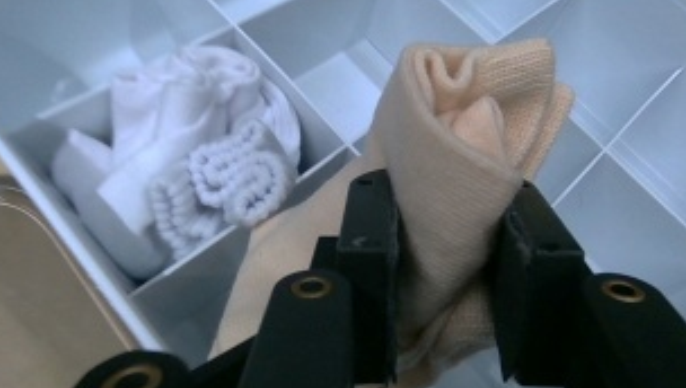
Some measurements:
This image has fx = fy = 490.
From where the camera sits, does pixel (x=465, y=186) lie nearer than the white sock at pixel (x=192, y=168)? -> Yes
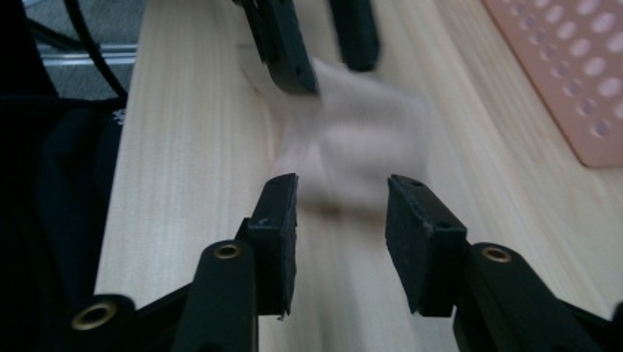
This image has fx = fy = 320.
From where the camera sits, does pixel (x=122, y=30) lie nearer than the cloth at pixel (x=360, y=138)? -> No
